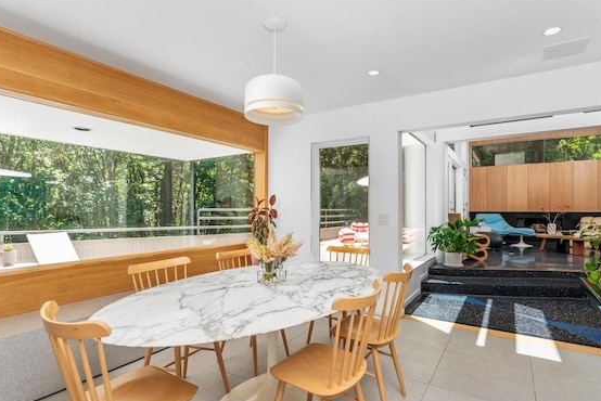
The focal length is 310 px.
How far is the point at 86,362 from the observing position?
1.24 m

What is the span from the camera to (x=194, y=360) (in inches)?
110

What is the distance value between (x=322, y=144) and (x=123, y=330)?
3.54 metres

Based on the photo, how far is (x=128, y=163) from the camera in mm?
3899

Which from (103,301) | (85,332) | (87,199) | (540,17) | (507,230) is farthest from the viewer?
(507,230)

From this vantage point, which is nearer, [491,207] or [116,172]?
[116,172]

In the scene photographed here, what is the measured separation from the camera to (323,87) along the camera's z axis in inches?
137

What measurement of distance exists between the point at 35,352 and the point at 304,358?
1931mm

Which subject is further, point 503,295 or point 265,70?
point 503,295

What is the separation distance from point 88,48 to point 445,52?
118 inches

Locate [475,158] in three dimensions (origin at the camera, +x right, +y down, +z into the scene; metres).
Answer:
(5.04, -1.20, 8.72)

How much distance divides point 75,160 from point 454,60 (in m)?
3.91

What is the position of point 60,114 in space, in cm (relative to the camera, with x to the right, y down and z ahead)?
(-222, -80, 305)

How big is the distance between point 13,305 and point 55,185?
1197 millimetres

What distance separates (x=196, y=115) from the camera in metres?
3.86

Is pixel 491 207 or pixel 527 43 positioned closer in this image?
pixel 527 43

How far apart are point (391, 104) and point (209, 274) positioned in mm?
2894

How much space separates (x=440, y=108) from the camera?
11.5 feet

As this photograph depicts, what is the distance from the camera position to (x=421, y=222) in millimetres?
5554

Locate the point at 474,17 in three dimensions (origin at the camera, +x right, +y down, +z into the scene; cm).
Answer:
(123, -129, 216)

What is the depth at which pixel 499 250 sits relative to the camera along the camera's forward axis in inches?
267

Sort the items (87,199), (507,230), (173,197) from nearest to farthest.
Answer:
(87,199)
(173,197)
(507,230)

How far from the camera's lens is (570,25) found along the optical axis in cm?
223
